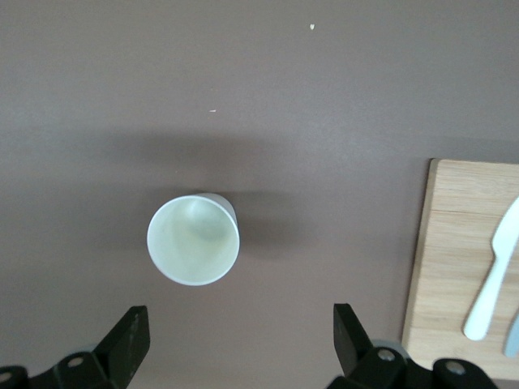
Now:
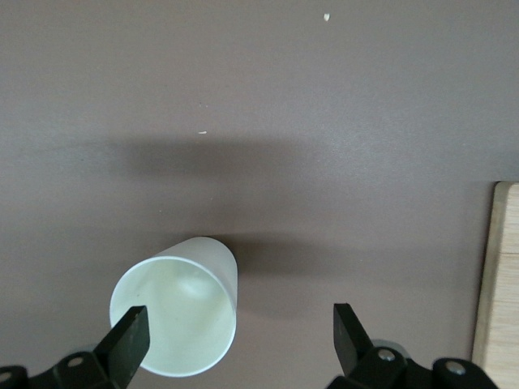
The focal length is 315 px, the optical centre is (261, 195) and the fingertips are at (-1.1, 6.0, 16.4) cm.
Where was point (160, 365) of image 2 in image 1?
[179, 276]
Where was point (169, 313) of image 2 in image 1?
[183, 248]
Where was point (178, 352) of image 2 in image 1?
[191, 271]
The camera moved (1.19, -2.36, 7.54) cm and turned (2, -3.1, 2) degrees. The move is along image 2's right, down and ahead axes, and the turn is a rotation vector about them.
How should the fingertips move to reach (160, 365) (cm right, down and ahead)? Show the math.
In image 1: (179, 276)
Lens distortion: small
Corrected for the turn = (179, 276) rotated by (-2, 3.1, -2) degrees = (199, 289)
Parallax in y = 289 - 365 = -76 px
Pixels from centre = 289 - 195 = 94 px
Depth = (focal length * move down - pixels from centre * move ahead) / parallax = (315 * (-2.36) - 94 * 7.54) / (-76) = (-743.4 - 708.76) / (-76) = -1452.16 / (-76) = 19.1 cm
Right of the camera ≈ -6.2 cm
Down from the camera ≈ 10.5 cm
Offset = (right, down, depth) - fingertips = (-6.2, 10.5, 19.1) - (-1.1, 6.0, 16.4) = (-5.1, 4.5, 2.7) cm
Would closing now pinch that exact spot? no
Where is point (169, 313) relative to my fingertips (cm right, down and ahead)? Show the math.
In image 1: (183, 248)
Lens distortion: small
Corrected for the turn = (183, 248) rotated by (-2, 3.1, -2) degrees = (202, 261)
Parallax in y = 261 - 313 = -52 px
Pixels from centre = 261 - 195 = 66 px
Depth = (focal length * move down - pixels from centre * move ahead) / parallax = (315 * (-2.36) - 66 * 7.54) / (-52) = (-743.4 - 497.64) / (-52) = -1241.04 / (-52) = 23.9 cm
Right of the camera = (x - centre x) * depth / focal length = (169 - 261) * 23.9 / 315 = -7.0 cm
Down from the camera = (y - centre y) * depth / focal length = (313 - 195) * 23.9 / 315 = 9.0 cm
Offset = (right, down, depth) - fingertips = (-7.0, 9.0, 23.9) - (-1.1, 6.0, 16.4) = (-5.9, 3.0, 7.5) cm
Would closing now pinch that exact spot? no
